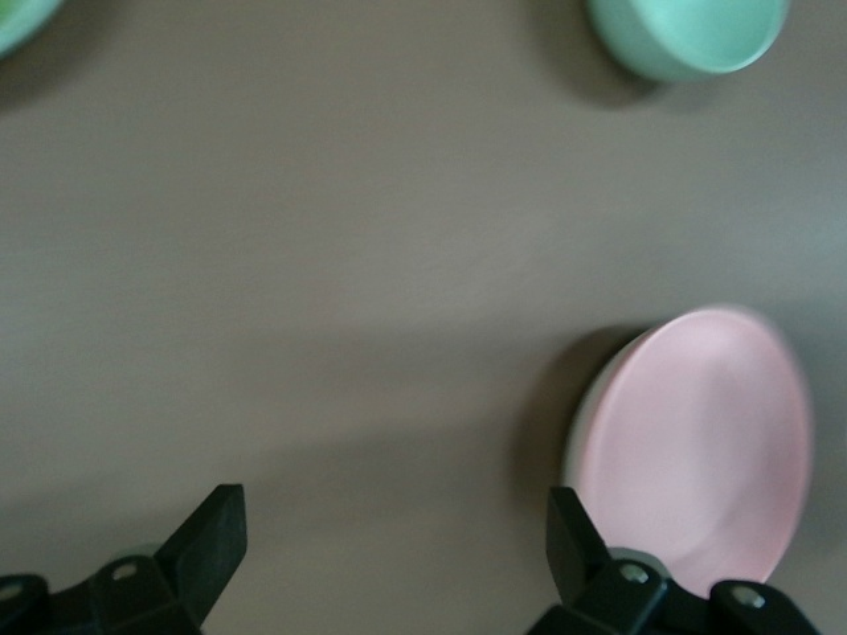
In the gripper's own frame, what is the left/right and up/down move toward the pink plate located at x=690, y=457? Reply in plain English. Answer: To center the pink plate located at x=690, y=457 on the tool axis, the gripper moves 193mm right and 48mm down.
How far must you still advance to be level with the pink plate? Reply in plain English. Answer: Moving straight along its axis, the tool tip reaches the level of the pink plate after 188mm.
